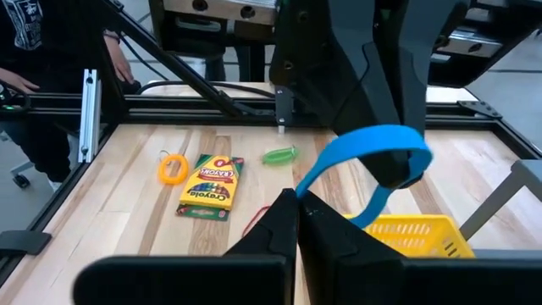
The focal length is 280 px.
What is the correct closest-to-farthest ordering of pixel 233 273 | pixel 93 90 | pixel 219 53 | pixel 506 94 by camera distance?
pixel 233 273 < pixel 219 53 < pixel 93 90 < pixel 506 94

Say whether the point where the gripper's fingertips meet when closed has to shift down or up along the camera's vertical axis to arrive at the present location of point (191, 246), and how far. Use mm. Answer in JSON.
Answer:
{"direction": "down", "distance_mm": 94}

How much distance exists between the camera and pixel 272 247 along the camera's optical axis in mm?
62

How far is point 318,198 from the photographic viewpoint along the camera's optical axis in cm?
9.5

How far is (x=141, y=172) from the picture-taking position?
421 millimetres

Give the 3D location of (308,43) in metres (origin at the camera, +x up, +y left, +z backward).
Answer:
(0.047, -0.016, -0.118)

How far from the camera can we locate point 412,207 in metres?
0.385

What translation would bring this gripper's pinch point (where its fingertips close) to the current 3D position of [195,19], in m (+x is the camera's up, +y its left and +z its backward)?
(0.084, 0.047, -0.023)

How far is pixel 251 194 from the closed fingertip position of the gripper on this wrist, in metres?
0.292

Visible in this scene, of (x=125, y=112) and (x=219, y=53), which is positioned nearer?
(x=219, y=53)

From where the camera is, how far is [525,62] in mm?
3117

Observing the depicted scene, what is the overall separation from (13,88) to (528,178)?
77.5 centimetres

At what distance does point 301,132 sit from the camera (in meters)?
0.511

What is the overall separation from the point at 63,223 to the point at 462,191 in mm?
560

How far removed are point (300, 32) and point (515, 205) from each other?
1.498ft

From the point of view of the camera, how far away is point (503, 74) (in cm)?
285.9

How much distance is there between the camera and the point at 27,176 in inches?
58.87

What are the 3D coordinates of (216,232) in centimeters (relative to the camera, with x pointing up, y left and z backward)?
(-10.0, 6.9, -34.6)

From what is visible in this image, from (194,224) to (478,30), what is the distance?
1.100 ft

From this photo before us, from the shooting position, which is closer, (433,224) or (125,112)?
(433,224)

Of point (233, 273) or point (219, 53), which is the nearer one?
point (233, 273)

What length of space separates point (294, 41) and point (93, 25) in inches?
16.51

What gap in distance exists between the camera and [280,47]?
0.121 metres

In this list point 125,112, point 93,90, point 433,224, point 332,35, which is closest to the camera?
point 332,35

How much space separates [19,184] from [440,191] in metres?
1.881

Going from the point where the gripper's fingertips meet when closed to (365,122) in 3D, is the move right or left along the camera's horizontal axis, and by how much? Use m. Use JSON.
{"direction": "right", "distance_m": 0.022}

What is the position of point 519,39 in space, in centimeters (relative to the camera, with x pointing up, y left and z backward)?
(5.8, -12.5, -13.7)
